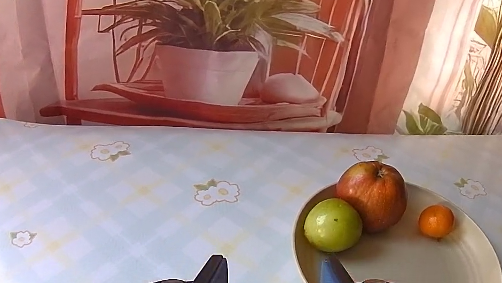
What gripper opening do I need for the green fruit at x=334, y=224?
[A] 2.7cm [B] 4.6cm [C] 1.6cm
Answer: B
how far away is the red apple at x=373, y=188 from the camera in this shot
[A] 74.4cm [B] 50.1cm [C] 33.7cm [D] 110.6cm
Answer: C
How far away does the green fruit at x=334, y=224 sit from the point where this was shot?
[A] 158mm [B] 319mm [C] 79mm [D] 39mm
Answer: B
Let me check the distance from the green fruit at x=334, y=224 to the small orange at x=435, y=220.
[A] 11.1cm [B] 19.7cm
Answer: A
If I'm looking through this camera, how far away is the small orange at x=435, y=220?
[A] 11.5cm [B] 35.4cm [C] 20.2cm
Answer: B
